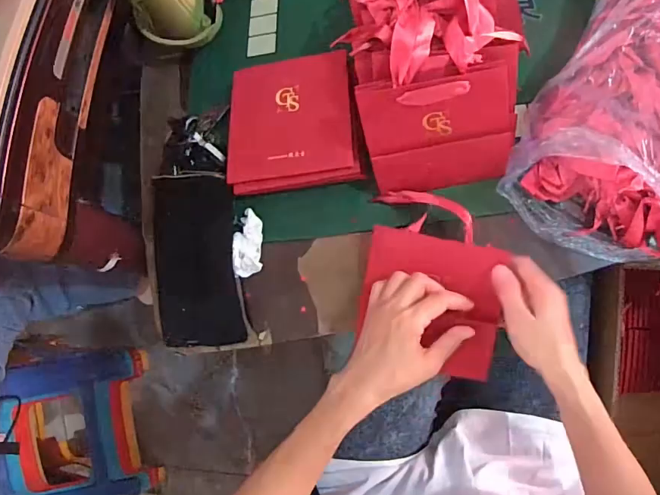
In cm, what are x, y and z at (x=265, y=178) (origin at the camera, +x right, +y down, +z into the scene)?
(-7.0, -7.1, 49.2)

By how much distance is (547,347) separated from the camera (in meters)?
0.364

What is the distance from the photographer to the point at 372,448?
19.96 inches

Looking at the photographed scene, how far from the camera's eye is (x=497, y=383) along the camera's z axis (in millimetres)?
538

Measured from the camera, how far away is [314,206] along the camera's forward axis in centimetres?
50.1

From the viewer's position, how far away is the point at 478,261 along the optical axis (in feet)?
1.456

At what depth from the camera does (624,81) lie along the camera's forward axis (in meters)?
0.377

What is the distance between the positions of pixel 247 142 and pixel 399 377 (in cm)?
28.6

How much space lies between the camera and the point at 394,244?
18.30 inches

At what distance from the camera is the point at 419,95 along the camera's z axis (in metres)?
0.389

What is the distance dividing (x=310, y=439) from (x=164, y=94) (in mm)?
459

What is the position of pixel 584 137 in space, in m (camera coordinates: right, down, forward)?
(0.220, -0.093, 0.355)

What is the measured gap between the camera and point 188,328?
0.529 meters

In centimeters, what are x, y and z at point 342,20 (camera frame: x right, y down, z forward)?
(0.6, -27.7, 53.3)
